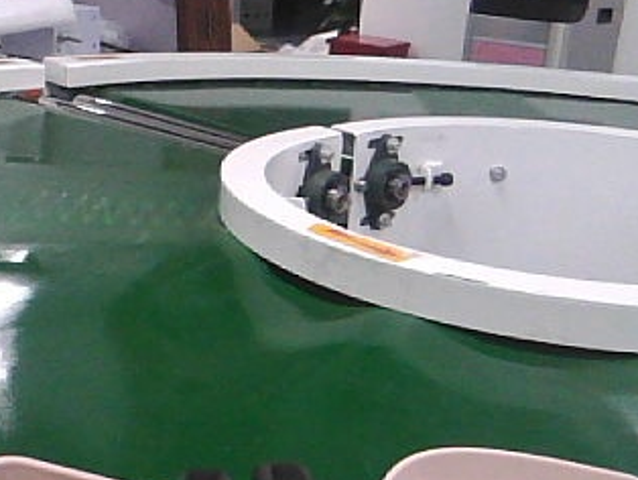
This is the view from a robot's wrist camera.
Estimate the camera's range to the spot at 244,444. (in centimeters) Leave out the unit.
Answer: 49.2
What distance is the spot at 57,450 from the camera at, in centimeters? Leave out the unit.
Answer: 46.7
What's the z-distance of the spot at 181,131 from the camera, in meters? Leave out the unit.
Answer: 1.201
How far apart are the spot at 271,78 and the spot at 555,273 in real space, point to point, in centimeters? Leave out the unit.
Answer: 67.9
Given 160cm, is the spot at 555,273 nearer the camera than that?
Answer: Yes
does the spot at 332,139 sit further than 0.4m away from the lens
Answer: Yes
